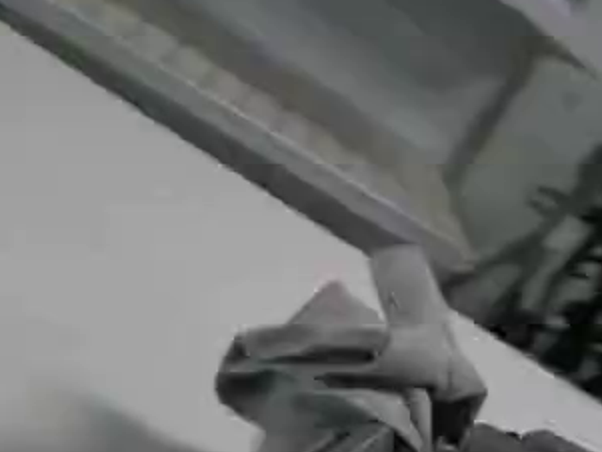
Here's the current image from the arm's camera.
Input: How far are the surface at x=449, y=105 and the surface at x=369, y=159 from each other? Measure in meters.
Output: About 0.27 metres.
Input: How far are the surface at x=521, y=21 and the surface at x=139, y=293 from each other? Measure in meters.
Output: About 1.05 metres.
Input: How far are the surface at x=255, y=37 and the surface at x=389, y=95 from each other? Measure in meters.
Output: About 0.27 metres.
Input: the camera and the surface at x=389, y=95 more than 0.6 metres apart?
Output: Yes.
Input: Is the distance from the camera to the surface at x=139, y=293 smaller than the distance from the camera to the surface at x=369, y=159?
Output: Yes.
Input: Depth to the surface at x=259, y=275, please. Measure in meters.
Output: About 0.50 metres.
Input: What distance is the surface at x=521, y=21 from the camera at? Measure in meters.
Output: About 1.22 metres.
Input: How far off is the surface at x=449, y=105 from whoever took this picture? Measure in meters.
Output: About 1.29 metres.
